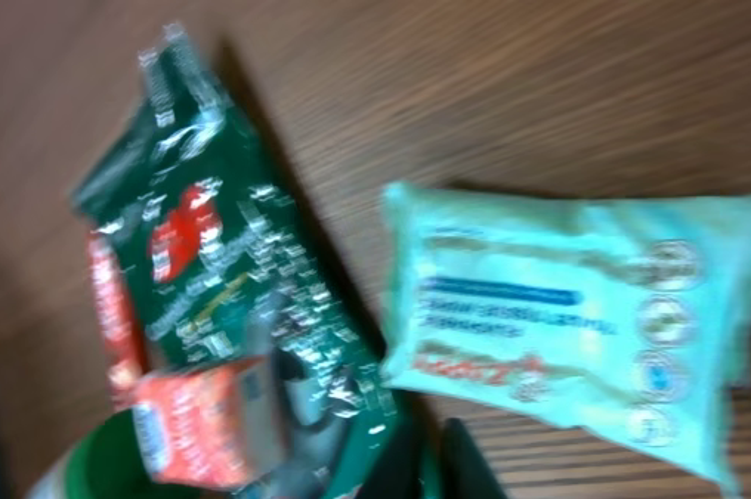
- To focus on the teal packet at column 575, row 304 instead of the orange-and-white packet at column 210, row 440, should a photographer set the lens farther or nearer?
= nearer
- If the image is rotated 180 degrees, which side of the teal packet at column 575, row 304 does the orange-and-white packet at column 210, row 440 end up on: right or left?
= right
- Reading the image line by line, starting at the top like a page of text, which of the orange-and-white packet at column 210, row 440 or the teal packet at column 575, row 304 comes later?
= the orange-and-white packet
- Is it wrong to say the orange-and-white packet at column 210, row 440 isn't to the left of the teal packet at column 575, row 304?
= yes
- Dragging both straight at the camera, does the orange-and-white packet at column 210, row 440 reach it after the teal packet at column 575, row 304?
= yes
